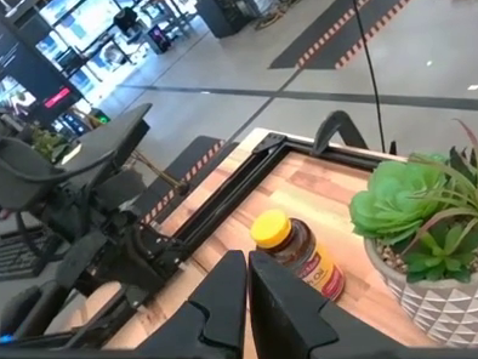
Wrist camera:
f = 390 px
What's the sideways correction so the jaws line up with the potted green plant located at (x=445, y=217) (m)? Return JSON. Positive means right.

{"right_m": 0.170}

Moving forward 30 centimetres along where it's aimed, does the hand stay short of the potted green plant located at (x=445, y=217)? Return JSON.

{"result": false}

